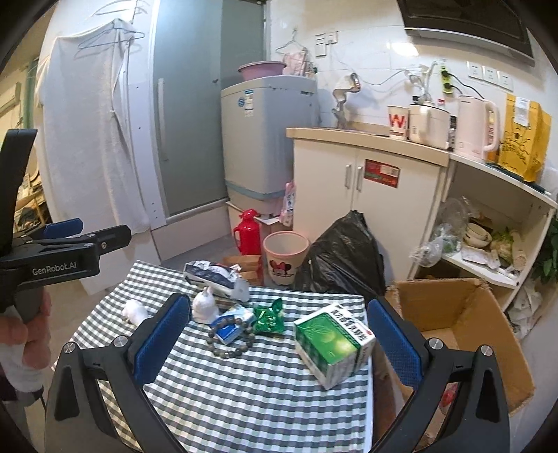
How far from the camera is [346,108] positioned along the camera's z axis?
110.0 cm

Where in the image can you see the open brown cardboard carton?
[464, 335]

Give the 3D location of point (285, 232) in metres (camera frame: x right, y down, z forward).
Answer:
(0.036, -0.005, 1.211)

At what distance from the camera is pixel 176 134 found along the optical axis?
3.670 feet

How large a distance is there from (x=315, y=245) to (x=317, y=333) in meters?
0.695

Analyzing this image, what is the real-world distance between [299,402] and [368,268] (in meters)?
0.615

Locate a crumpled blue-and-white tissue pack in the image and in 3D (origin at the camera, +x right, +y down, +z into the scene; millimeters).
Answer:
[216, 275], at (-111, 76, 373)

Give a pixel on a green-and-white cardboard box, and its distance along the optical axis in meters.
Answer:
[333, 345], 0.237 meters

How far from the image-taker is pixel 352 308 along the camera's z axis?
0.377 m

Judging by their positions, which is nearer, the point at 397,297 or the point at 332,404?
the point at 332,404

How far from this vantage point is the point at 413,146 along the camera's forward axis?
566 millimetres

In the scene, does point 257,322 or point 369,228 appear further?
point 369,228

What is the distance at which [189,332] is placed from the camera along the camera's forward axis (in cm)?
33.7

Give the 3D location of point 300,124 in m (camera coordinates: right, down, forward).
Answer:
(0.119, -0.607, 1.087)

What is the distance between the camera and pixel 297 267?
107.6cm

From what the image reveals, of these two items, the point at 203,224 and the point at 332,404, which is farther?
the point at 203,224

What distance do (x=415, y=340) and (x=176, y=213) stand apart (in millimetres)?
1482

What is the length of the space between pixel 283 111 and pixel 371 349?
3.576ft

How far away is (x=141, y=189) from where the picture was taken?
1088 millimetres

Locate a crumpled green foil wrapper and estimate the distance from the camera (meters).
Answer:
[269, 317], 0.344 meters

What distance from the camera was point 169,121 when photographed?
1.047 meters
